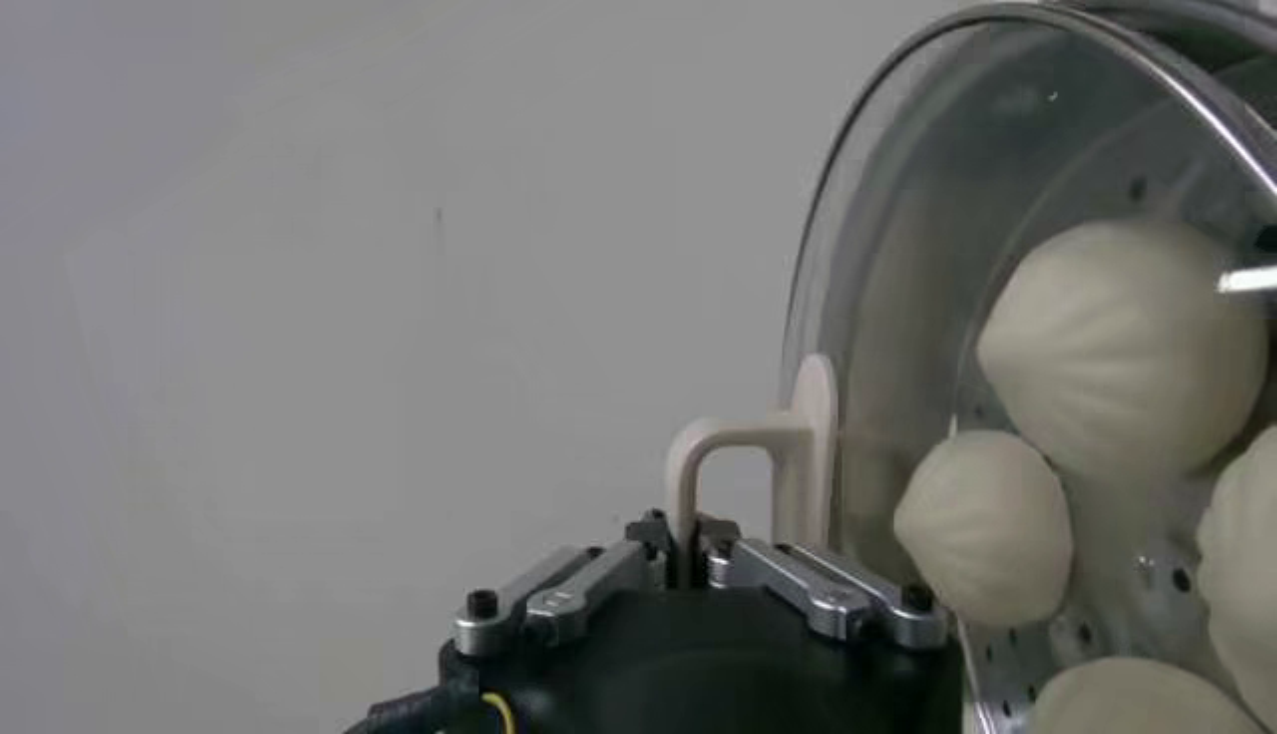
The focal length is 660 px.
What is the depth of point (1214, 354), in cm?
16.3
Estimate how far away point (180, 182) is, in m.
0.499
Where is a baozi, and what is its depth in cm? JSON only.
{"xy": [982, 511], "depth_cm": 24.5}
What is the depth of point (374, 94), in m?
0.493
